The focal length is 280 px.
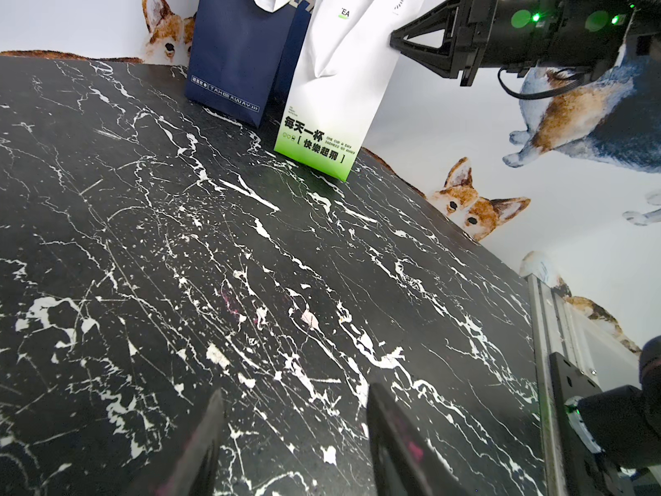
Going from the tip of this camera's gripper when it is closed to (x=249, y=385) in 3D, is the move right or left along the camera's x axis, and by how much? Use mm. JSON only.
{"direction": "left", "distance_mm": 49}

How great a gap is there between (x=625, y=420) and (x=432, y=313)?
0.621 feet

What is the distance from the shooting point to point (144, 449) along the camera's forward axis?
0.148 meters

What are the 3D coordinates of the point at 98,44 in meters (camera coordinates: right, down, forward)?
(-0.335, -0.276, 0.356)

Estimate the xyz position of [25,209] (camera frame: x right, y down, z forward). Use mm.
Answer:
(-235, -28, 185)

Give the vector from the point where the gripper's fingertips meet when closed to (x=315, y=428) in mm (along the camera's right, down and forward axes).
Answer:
(-1, 75, 110)

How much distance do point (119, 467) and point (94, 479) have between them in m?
0.011

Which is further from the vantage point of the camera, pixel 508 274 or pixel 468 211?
pixel 468 211

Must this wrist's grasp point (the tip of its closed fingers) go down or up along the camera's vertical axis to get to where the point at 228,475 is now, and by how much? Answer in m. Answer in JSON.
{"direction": "down", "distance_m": 0.079}

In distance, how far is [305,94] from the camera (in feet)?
1.217

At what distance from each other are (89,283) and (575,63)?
1.500 ft

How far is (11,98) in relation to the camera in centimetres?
23.6

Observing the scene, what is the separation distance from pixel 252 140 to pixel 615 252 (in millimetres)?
637

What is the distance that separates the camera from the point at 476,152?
1.870 feet

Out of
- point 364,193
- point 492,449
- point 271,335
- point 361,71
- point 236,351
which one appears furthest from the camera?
point 364,193

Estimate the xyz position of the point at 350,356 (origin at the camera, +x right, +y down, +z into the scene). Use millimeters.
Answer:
(16, 93, 261)

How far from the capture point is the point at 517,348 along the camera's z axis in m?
0.410

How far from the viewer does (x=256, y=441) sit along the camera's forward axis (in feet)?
0.591

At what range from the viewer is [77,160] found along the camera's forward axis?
23.4 cm

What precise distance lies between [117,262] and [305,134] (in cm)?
29.1

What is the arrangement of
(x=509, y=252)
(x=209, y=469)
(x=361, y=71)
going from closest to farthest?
(x=209, y=469), (x=361, y=71), (x=509, y=252)

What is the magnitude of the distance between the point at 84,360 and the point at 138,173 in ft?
0.588

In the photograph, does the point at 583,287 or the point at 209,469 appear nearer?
the point at 209,469

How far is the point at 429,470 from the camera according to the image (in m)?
0.065

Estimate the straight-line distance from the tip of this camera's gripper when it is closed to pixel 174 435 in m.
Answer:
0.119

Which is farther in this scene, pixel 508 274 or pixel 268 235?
pixel 508 274

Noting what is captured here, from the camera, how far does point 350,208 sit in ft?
1.390
